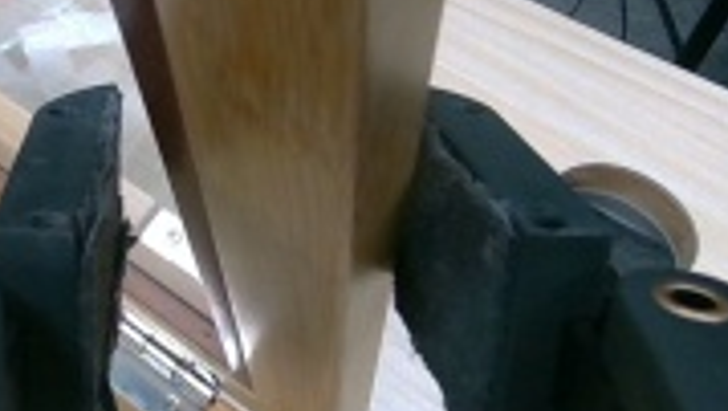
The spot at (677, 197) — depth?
13.2 inches.
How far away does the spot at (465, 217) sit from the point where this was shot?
3.4 inches.
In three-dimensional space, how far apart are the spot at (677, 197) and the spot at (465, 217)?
10.6 inches.
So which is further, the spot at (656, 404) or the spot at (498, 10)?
The spot at (498, 10).
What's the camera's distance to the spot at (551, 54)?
14.6 inches.
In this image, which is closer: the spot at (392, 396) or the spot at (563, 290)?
The spot at (563, 290).
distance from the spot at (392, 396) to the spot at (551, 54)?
6.4 inches.
